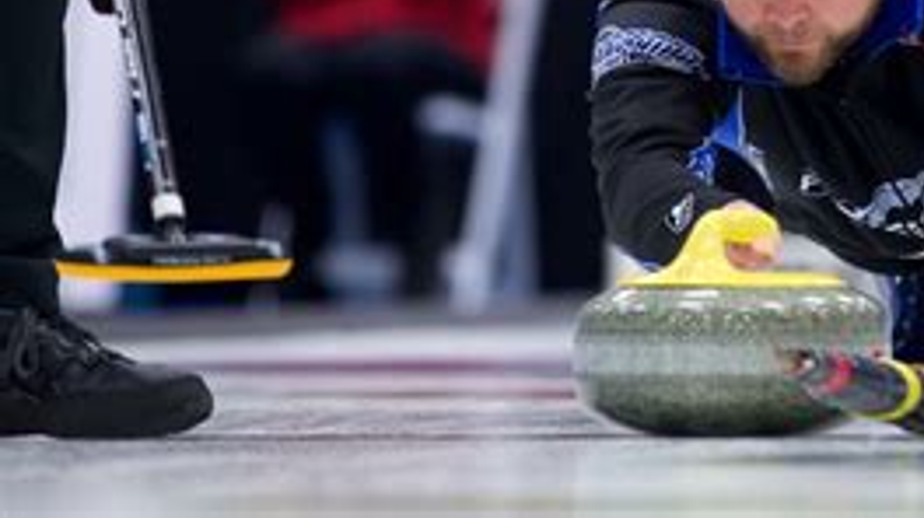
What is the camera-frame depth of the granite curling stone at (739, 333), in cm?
760.5
